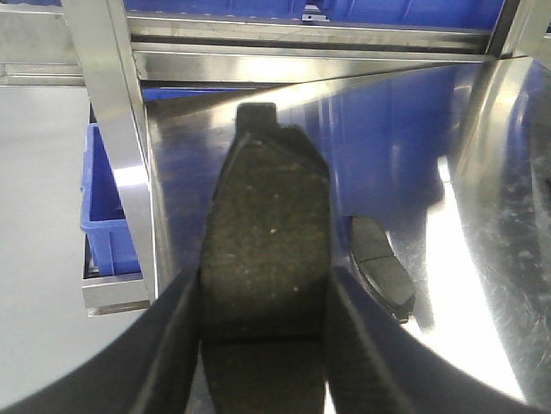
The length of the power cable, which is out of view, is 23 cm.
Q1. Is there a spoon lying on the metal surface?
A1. No

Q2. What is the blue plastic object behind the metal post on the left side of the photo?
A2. A storage bin

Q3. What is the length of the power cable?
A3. 23 cm

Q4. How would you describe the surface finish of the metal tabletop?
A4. Shiny and reflective

Q5. From the camera's point of view, is the blue bin at (104, 215) or the steel post at (110, 127) farther away?
A5. The blue bin.

